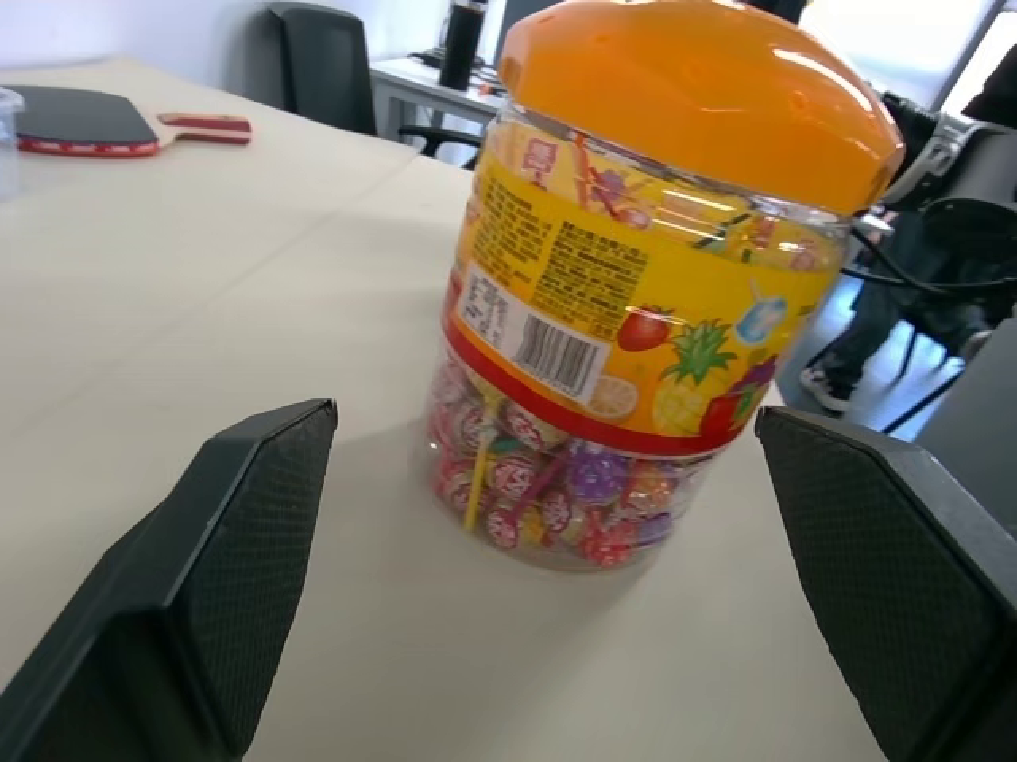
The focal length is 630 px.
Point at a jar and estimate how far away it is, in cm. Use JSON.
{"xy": [668, 288], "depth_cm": 16.9}
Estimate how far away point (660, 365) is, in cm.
18.2
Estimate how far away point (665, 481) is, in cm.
21.9
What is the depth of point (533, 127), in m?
0.175
